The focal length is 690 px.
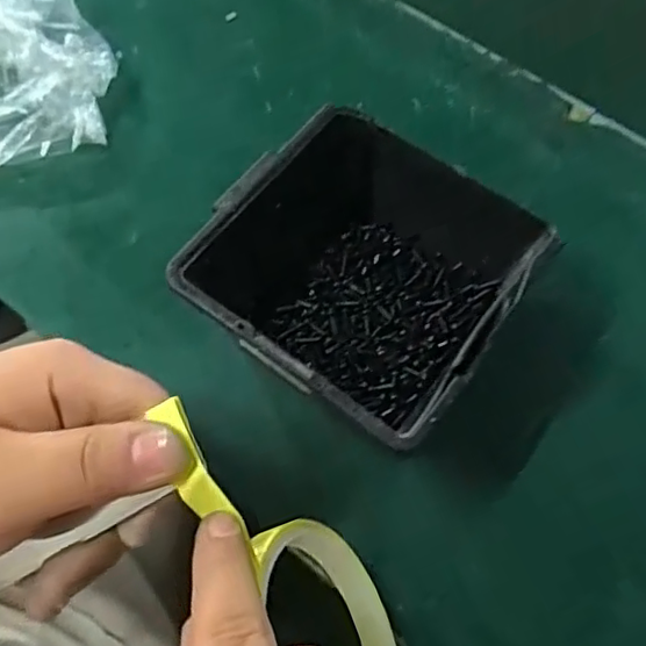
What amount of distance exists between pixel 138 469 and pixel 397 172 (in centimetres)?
19.2

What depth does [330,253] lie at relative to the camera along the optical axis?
0.327m

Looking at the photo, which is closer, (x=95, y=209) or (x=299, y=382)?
(x=299, y=382)

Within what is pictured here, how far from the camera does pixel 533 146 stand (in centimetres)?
37.9

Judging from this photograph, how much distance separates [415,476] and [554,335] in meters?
0.093

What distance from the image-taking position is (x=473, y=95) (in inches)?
15.37

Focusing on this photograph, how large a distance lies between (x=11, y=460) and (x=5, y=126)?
220 mm

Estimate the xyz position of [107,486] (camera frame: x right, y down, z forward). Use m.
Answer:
(-0.063, 0.048, 0.203)

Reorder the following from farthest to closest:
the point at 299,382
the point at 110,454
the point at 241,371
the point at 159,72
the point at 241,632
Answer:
the point at 159,72, the point at 241,371, the point at 299,382, the point at 110,454, the point at 241,632

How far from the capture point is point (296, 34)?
41.1 centimetres

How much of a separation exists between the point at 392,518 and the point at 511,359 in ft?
0.291

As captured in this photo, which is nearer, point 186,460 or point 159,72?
point 186,460

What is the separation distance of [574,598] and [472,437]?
75 millimetres

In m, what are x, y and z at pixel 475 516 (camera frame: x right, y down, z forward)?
(0.065, 0.082, 0.292)

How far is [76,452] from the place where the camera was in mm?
202

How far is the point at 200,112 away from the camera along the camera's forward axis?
380 mm

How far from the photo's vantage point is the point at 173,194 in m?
0.353

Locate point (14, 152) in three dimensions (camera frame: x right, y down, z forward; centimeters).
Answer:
(-16.0, -8.9, 35.7)

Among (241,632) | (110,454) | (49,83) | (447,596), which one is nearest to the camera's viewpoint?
(241,632)

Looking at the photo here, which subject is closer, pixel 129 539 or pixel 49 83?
pixel 129 539

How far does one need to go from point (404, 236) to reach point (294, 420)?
103 mm

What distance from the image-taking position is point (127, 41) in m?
0.404

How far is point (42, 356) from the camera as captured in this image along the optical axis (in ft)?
0.731
